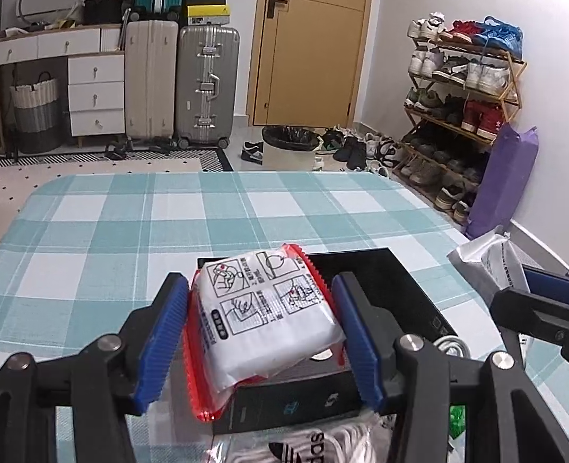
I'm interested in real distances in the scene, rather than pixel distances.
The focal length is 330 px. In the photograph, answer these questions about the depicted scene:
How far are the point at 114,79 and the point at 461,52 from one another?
1919 mm

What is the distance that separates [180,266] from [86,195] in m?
0.226

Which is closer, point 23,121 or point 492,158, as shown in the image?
point 492,158

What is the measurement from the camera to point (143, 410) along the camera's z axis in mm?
65

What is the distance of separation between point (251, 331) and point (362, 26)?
273.4cm

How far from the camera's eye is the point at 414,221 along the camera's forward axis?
0.517 m

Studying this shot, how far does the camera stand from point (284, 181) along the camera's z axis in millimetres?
574

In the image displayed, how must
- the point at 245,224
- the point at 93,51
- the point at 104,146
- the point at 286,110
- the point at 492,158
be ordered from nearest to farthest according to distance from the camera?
1. the point at 245,224
2. the point at 492,158
3. the point at 93,51
4. the point at 104,146
5. the point at 286,110

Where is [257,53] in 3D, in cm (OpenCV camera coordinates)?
(-18.2, -126.9, 208.8)

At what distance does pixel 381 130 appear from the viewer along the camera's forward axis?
2398mm

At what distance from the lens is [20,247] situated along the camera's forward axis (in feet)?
0.992

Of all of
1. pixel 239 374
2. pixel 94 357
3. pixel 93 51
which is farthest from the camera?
pixel 93 51

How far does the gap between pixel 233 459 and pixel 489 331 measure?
0.994ft

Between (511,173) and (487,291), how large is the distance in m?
1.382

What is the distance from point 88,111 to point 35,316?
1738 millimetres

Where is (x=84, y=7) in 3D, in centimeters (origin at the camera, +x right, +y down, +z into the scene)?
(-110.3, -121.8, 122.8)

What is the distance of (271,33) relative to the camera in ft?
6.657

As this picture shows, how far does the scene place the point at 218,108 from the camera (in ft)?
5.767

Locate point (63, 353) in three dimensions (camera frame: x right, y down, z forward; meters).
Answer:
(-0.184, 0.110, 0.217)

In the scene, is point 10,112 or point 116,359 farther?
point 10,112

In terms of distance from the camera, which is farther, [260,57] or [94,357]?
[260,57]

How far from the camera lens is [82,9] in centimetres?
123.4

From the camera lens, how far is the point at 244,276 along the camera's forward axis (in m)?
0.118
